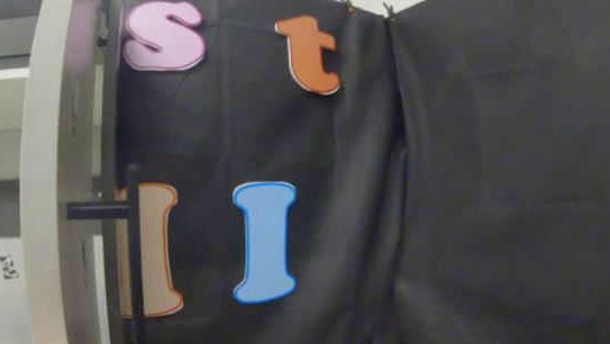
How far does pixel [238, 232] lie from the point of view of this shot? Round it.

74 cm

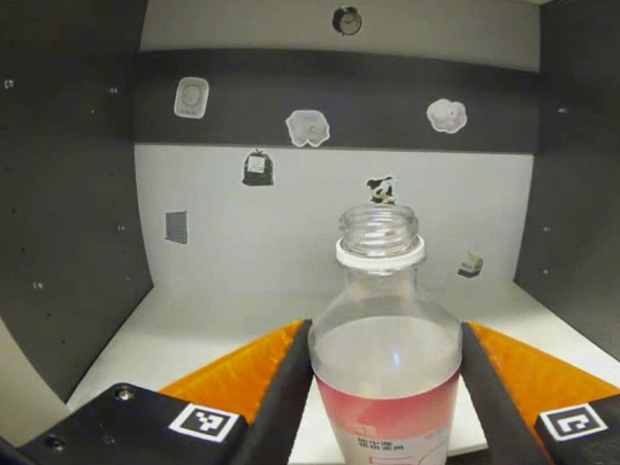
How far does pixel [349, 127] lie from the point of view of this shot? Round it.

38 cm

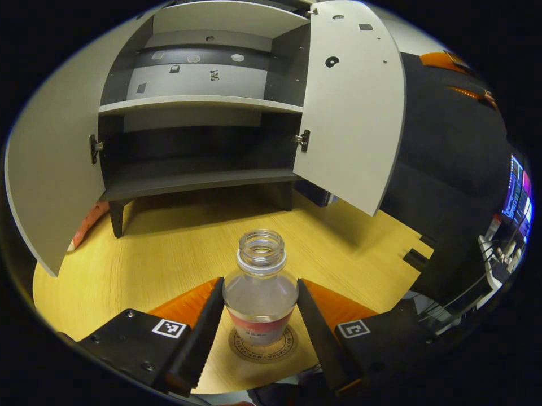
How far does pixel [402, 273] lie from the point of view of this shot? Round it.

29 cm

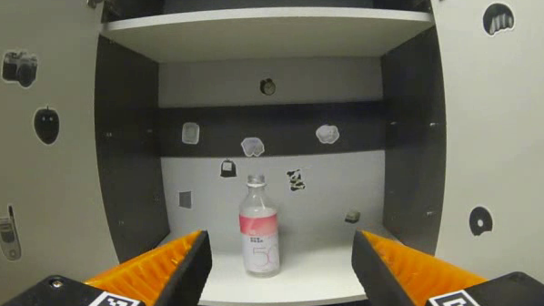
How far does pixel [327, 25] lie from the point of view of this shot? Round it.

37 cm

